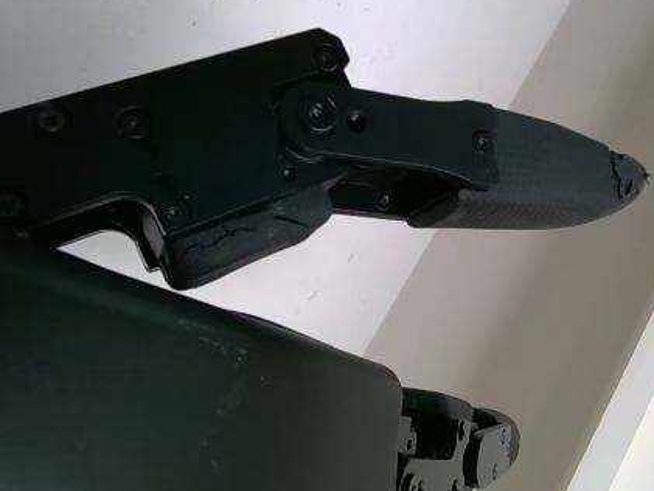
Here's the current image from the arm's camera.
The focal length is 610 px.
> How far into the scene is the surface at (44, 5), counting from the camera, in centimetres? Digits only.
20.0
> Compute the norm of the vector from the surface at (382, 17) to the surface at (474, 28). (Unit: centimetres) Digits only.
18.1
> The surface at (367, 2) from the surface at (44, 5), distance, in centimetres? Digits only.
21.2
